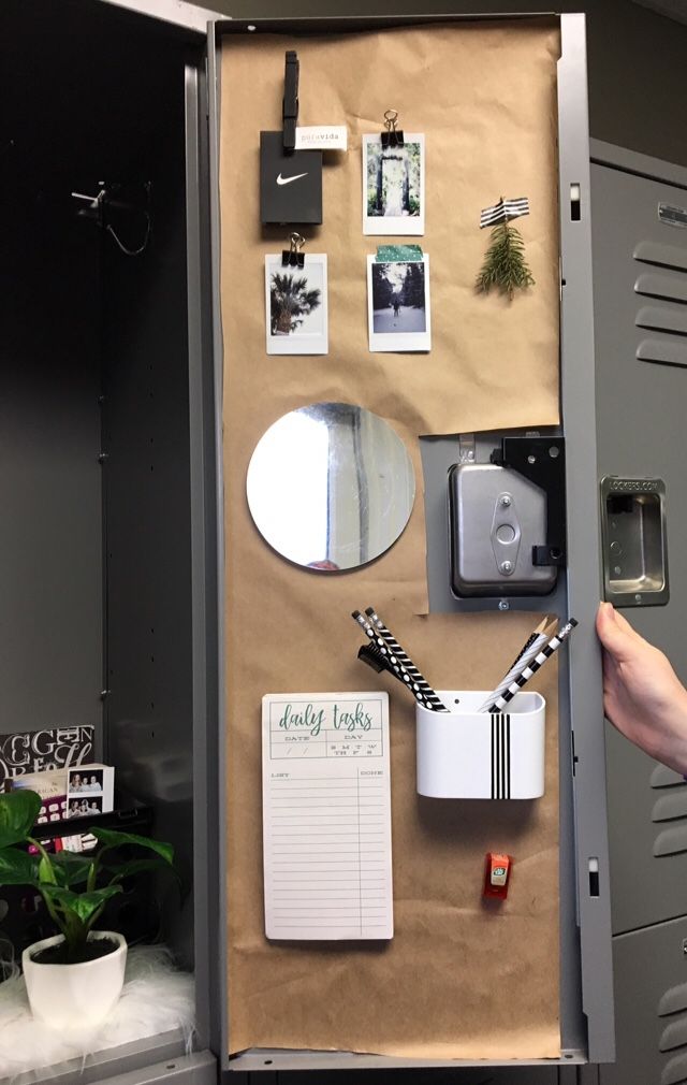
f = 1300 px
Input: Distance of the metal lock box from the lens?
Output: 1146 millimetres
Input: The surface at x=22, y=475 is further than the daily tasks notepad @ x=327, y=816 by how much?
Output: 386 millimetres
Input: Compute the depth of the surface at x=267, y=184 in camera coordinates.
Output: 1149 millimetres
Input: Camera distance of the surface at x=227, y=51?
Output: 1162 millimetres
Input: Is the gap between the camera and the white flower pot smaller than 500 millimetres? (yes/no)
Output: no
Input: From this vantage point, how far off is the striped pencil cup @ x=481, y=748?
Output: 1107 millimetres
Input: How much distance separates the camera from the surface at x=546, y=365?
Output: 1158 millimetres
